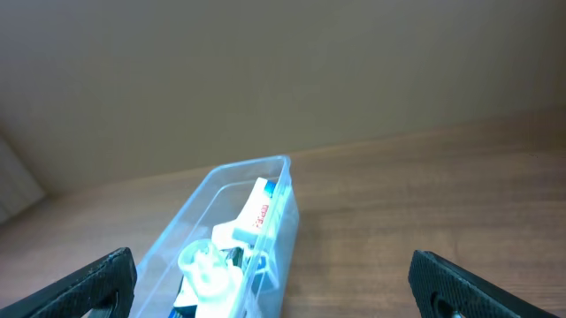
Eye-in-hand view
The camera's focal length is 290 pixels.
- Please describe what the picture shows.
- The picture shows a light blue open bin containing several mostly white items on a brown wood-like surface, with a plain wall behind it and dark gripper tips at the lower edges.
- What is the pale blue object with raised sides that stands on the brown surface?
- It is an open bin holding several items.
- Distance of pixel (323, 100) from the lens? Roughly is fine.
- Around 23 inches
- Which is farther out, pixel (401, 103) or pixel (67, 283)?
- Pixel (401, 103)
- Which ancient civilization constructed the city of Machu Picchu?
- Machu Picchu was constructed by the Inca civilization.
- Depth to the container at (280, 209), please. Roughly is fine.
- Around 14 inches
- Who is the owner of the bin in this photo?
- The photo cannot show that.
